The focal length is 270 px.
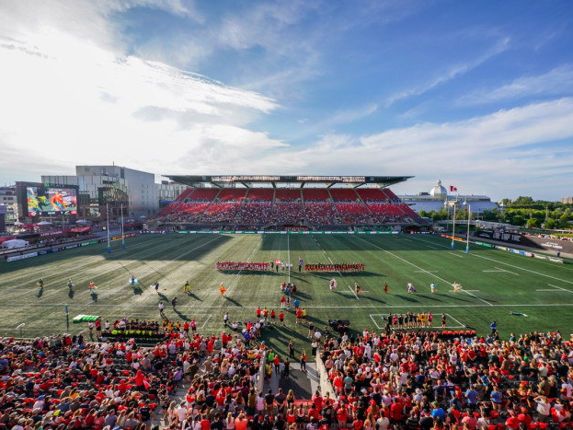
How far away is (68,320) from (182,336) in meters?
9.64

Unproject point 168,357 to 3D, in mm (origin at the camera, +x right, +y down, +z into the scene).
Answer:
(-5832, 7092, 13517)

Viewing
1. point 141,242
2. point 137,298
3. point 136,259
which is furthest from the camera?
point 141,242

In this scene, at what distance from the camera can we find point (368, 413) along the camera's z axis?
792 cm

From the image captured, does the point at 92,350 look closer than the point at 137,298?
Yes

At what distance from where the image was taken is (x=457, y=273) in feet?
99.2

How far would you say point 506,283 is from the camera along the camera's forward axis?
26996 mm

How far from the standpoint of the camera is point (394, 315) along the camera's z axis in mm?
19456

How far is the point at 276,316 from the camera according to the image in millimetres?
20015

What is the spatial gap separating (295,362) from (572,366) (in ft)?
41.9

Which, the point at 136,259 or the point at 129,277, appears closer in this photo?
the point at 129,277

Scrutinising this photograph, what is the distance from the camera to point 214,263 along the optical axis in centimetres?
3486

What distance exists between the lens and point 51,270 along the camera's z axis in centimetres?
3202

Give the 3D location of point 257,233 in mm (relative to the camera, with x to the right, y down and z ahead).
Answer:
(-6912, 4440, 64147)

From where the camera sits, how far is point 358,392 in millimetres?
10207

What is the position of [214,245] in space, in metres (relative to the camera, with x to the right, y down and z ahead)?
(-12.72, 5.46, 48.34)

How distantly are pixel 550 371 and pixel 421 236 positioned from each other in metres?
54.7

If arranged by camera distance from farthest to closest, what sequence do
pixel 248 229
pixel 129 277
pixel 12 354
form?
1. pixel 248 229
2. pixel 129 277
3. pixel 12 354

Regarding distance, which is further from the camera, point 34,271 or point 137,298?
point 34,271

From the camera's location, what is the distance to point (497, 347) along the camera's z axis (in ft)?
43.5

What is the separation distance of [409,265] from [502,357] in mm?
22286

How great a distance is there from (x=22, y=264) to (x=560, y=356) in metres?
51.8

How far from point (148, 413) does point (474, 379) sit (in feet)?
40.8
